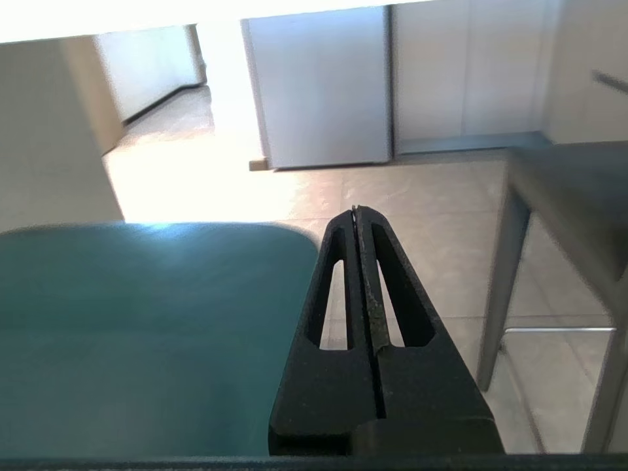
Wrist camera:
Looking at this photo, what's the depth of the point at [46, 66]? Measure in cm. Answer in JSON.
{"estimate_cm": 83.9}
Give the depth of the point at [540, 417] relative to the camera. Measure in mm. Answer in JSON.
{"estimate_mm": 879}
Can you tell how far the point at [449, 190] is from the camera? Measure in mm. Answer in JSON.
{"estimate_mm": 1818}
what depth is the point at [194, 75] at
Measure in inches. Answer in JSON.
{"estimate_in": 166.3}
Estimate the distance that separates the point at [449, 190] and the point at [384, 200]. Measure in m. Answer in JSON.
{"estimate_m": 0.295}
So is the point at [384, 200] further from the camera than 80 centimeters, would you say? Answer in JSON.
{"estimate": true}
